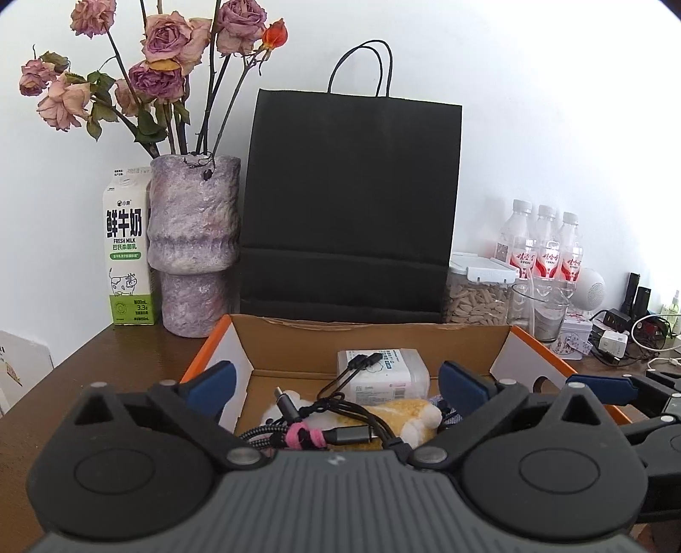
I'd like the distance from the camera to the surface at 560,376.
Around 9.5 inches

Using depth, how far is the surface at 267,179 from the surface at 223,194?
Around 2.4 inches

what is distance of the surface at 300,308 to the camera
Around 15.2 inches

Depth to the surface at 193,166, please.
Around 12.6 inches

